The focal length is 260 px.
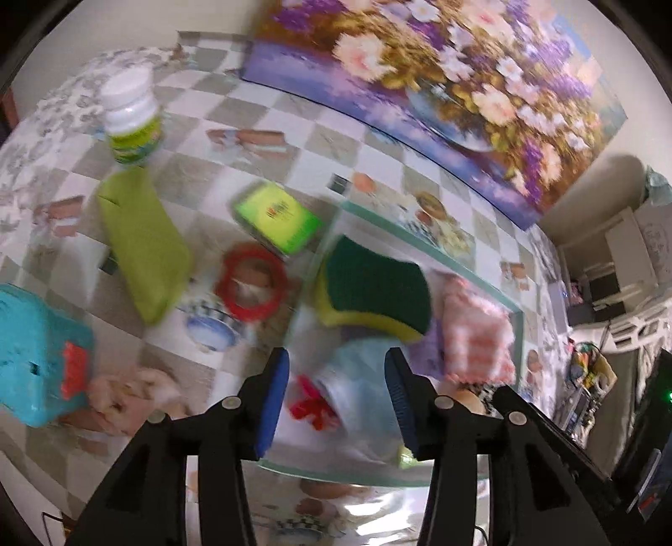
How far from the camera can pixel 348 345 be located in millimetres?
188

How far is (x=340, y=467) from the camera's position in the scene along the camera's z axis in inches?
7.29

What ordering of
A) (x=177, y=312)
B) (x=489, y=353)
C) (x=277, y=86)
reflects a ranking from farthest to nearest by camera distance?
(x=277, y=86) > (x=489, y=353) > (x=177, y=312)

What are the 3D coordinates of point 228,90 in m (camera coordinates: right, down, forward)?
(-0.150, -0.279, 0.261)

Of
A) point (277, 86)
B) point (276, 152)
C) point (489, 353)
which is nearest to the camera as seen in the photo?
point (489, 353)

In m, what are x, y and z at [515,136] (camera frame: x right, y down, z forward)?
(0.293, -0.247, 0.285)

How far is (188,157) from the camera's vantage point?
0.216m

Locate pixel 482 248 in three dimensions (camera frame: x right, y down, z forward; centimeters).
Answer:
(22.3, -6.1, 33.9)

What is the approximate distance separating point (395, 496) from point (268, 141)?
41.1 centimetres

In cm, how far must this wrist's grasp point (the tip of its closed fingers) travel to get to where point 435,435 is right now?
7.3

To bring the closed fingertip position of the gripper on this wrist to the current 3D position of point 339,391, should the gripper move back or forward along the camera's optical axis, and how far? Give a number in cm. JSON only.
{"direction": "forward", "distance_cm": 3.0}

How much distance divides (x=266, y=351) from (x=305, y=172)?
0.189m

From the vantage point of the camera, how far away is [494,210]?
393 millimetres

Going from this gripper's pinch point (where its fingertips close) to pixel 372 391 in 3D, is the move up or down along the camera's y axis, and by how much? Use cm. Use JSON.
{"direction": "down", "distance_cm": 3.8}

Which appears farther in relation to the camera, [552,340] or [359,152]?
[552,340]

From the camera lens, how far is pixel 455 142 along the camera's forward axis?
325mm

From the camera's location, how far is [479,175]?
35.9cm

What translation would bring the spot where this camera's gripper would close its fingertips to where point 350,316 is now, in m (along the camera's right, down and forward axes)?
(0.012, -0.014, 0.058)

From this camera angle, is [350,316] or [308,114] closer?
[350,316]

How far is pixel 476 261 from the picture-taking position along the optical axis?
0.325 m

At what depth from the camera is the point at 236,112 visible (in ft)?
0.833

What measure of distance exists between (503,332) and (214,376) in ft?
0.846

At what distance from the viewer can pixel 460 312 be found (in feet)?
0.764

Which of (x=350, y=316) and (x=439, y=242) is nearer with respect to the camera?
(x=350, y=316)

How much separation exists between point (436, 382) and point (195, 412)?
0.228m

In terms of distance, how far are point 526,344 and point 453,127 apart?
1.195ft

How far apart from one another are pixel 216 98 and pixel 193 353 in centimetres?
32.0
